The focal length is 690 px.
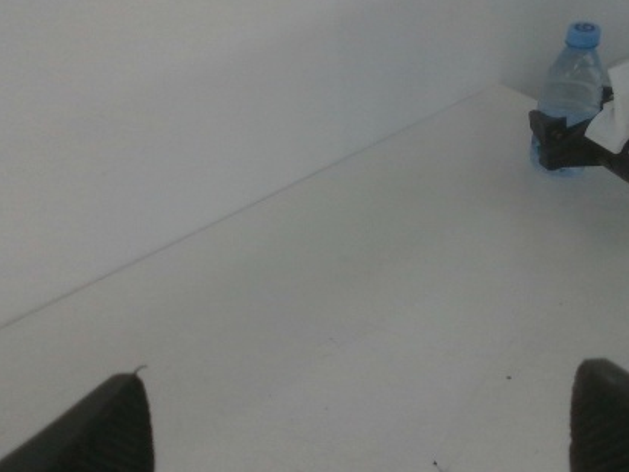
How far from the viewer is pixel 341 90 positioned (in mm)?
774

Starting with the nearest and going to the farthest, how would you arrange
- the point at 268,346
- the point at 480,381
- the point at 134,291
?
the point at 480,381 < the point at 268,346 < the point at 134,291

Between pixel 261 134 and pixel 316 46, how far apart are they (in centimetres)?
10.8

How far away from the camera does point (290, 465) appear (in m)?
0.528

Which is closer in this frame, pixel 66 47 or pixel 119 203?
pixel 66 47

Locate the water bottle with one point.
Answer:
(565, 95)

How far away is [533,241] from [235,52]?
0.347 meters

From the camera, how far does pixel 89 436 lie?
0.094 m

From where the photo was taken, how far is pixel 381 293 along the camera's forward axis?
0.655 m

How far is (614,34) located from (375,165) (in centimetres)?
37.9

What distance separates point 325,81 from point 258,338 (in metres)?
0.295

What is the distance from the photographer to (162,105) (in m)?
0.650

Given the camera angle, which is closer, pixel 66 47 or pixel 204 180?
pixel 66 47

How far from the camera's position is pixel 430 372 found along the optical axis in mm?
579

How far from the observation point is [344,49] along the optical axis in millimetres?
746

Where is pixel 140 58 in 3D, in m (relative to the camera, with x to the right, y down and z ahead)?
(-0.152, -0.155, 0.612)

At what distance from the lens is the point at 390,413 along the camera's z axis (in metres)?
0.553

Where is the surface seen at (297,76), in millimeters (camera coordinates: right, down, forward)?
(-17, -167, 727)
